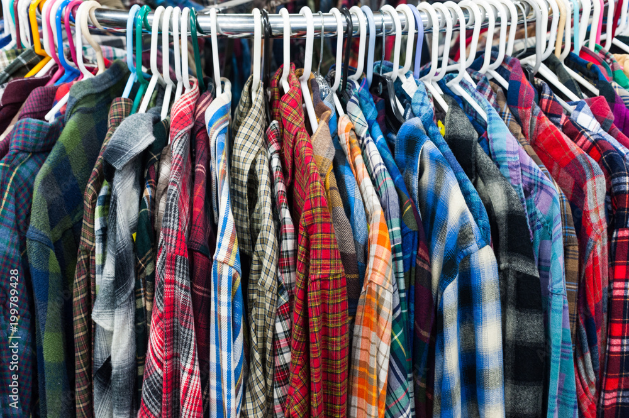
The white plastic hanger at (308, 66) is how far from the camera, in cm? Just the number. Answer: 67.9
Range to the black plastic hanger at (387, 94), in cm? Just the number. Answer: 72.3
